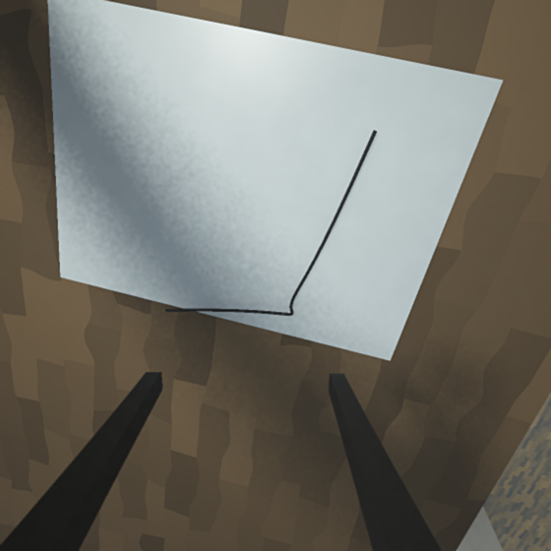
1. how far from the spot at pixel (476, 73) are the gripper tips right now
About 32.8 cm
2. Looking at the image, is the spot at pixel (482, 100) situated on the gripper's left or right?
Right
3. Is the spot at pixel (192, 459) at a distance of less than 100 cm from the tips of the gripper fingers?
Yep
